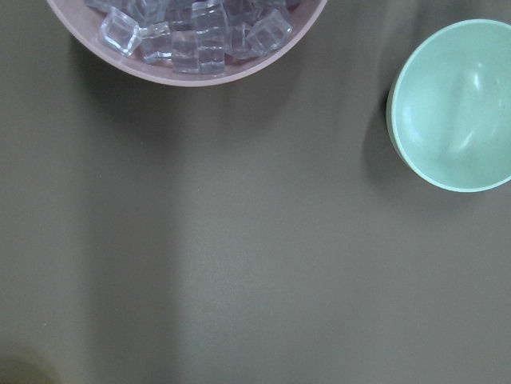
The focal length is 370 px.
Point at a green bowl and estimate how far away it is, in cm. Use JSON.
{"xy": [449, 102], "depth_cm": 33.8}
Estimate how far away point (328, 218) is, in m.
0.356
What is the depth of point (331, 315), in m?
0.373
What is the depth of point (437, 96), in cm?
33.7
